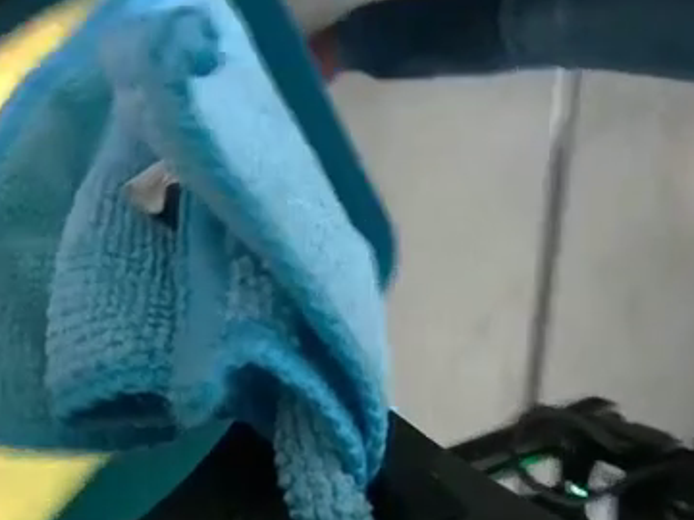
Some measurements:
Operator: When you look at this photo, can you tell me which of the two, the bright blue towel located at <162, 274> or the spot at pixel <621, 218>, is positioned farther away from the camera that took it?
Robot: The spot at pixel <621, 218>
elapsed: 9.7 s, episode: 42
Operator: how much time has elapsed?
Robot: 9.7 s
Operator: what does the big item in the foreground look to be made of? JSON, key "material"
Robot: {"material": "soft textured fabric"}
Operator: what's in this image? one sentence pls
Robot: A textured blue cloth hangs close to the camera, with a person's sleeved arm behind it, a pale floor with a dark line, and some black equipment with a green light at the lower right.
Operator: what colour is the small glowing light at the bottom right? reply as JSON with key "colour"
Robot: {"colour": "green"}
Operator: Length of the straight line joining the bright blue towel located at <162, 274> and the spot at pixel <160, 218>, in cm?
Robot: 0.9 cm
